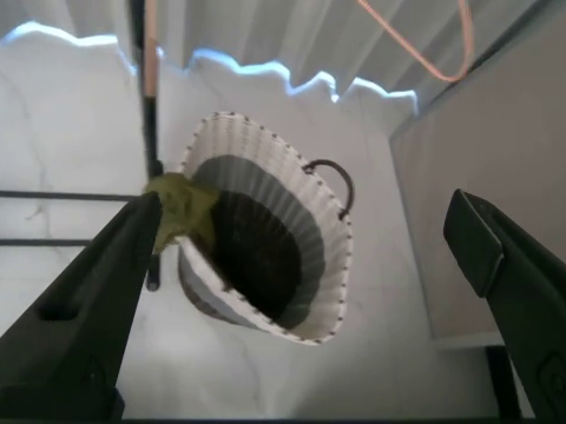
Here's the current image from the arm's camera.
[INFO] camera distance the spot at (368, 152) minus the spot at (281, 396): 0.4 metres
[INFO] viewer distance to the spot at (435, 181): 1.3 metres
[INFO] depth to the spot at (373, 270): 1.3 metres
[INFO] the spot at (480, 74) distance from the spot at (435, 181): 0.4 metres
